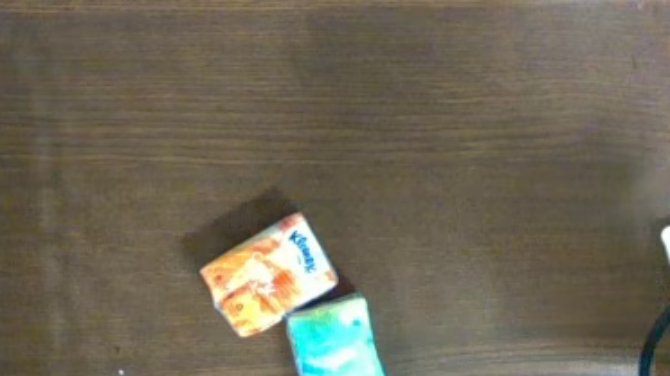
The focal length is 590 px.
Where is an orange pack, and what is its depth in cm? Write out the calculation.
Position in the image: (271, 274)
Opposite edges: (217, 308), (319, 248)
Size in the image = sqrt((319 - 217)**2 + (308 - 248)**2) = 118 px
Physical size ~ 7.6 cm
Distance from the camera = focal length * physical size / size in the image = 590 * 7.6 / 118 = 38.0 cm
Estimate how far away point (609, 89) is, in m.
0.41
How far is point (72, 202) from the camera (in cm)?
39.2
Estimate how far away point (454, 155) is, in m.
0.40
